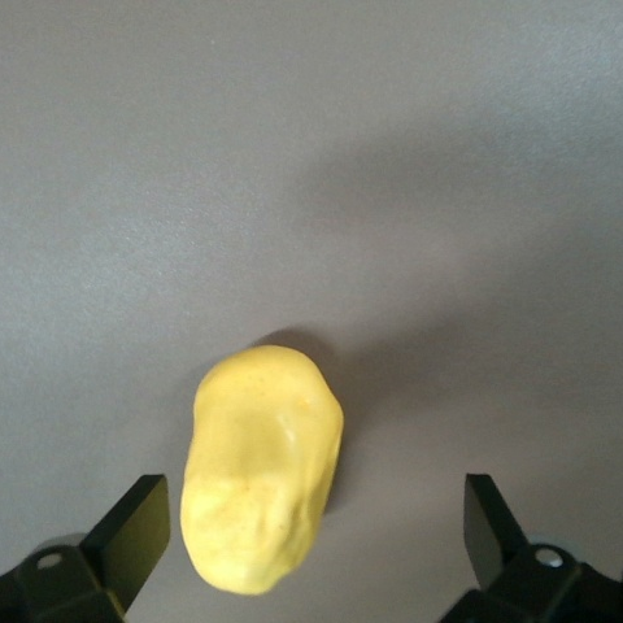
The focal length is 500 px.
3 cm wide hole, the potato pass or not No
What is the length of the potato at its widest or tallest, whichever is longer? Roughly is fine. About 9 cm
